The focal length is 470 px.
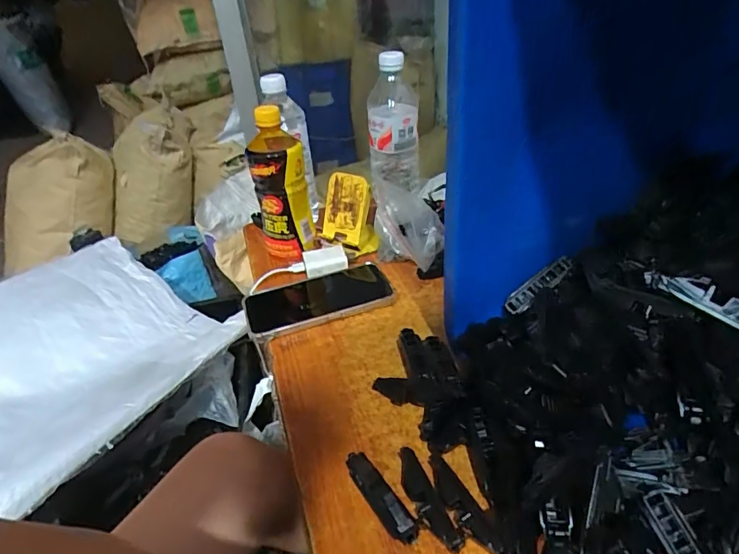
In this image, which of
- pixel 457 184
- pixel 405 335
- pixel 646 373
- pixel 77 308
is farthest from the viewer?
pixel 77 308

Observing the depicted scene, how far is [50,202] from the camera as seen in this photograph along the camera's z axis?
51.64 inches

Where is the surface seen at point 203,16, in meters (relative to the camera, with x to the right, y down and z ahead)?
(-0.579, -0.907, 1.639)

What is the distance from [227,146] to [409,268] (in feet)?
3.09

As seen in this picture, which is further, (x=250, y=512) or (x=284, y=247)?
(x=284, y=247)

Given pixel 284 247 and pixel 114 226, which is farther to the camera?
pixel 114 226

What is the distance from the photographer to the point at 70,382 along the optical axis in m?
0.76

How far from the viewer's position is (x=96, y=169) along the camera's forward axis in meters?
1.27

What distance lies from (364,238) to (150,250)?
25.70 inches

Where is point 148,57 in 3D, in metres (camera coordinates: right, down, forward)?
(-0.858, -0.852, 1.830)

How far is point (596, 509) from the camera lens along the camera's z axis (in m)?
0.29

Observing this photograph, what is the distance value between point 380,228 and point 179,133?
110.3 centimetres

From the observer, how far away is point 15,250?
1.35m

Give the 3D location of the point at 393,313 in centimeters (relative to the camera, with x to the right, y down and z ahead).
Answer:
(2.7, 4.1, 52.8)

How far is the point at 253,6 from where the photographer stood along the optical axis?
1680 mm

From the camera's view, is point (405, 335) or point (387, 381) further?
point (405, 335)

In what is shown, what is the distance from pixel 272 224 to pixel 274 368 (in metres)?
0.21

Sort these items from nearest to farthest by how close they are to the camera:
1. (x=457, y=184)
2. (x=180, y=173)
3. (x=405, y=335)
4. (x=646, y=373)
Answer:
1. (x=646, y=373)
2. (x=405, y=335)
3. (x=457, y=184)
4. (x=180, y=173)

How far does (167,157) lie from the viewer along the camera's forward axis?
1.33m

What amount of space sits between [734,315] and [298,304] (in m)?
0.51

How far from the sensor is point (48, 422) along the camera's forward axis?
0.69 meters

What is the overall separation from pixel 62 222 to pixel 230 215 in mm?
706

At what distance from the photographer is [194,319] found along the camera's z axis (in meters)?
0.94
